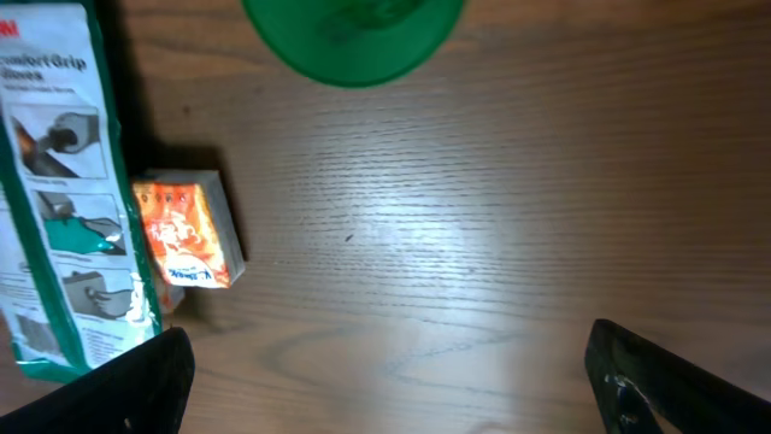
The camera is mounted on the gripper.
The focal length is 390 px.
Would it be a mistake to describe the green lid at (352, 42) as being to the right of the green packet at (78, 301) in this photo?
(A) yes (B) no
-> (B) no
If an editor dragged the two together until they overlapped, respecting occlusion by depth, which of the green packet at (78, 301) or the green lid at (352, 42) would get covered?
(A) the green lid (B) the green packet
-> (B) the green packet
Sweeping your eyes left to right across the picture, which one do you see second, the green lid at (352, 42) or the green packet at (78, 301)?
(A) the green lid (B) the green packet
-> (A) the green lid
